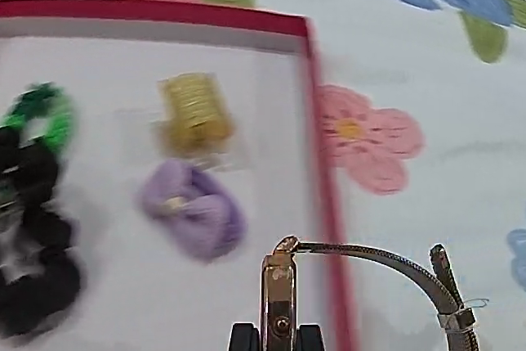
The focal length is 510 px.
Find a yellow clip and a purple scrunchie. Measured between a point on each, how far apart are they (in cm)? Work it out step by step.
Yellow clip: at (194, 110), depth ~ 23.6 cm
Purple scrunchie: at (194, 206), depth ~ 21.9 cm
Offset across the image ~ 4.6 cm
Depth offset = 23.6 - 21.9 = 1.7 cm
Straight-line distance = sqrt(offset across the image**2 + depth offset**2) = sqrt(4.6**2 + 1.7**2) = 4.9 cm
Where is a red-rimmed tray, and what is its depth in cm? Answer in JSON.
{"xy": [318, 167], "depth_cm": 24.8}
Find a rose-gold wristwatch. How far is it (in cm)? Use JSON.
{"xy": [276, 312], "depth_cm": 11.6}
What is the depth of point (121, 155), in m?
0.246
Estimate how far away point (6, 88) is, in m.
0.256
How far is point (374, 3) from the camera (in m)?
0.364
